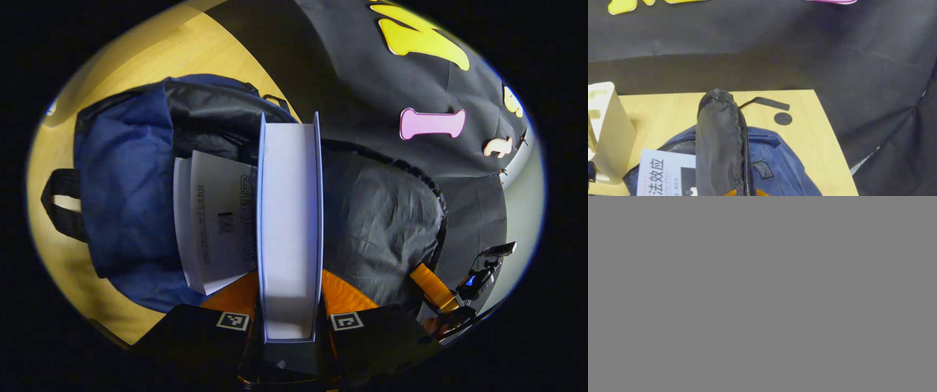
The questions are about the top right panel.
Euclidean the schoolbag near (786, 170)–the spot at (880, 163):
68 cm
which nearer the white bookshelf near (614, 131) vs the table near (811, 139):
the white bookshelf
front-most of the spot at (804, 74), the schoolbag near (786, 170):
the schoolbag near (786, 170)
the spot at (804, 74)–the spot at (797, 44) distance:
14 cm
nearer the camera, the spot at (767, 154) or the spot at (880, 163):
the spot at (767, 154)
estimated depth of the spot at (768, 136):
51 cm
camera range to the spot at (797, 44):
61 cm
